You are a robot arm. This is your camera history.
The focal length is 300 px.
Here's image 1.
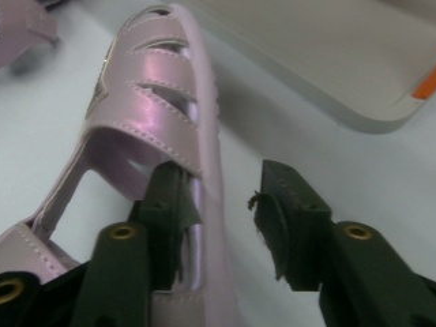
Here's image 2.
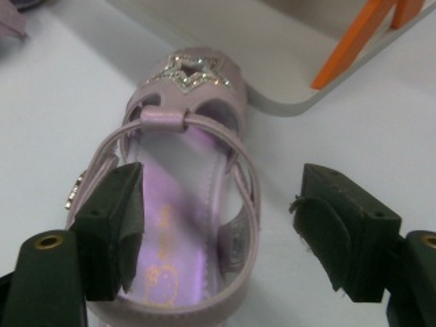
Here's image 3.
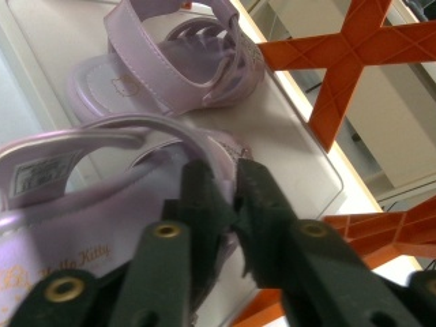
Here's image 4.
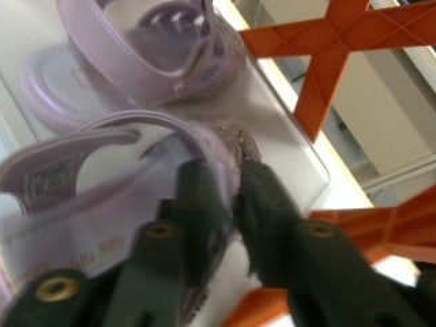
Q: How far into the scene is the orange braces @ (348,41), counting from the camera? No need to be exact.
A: Around 258 mm
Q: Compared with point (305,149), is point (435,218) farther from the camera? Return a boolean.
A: False
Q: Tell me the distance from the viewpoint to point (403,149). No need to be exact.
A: Around 1398 mm
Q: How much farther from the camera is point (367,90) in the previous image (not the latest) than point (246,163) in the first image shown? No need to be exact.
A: 1255 mm
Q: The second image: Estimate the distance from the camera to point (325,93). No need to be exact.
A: Around 215 mm
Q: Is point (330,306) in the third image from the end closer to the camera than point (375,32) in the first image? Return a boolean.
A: True
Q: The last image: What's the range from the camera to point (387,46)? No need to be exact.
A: Around 246 mm
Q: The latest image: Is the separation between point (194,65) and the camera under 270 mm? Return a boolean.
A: True
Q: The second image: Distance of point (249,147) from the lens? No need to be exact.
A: Around 189 mm
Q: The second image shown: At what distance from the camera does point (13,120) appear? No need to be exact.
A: Around 189 mm
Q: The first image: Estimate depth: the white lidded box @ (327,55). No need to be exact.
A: Around 191 mm
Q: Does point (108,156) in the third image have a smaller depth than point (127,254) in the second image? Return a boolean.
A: False
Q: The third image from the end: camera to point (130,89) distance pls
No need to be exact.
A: Around 212 mm
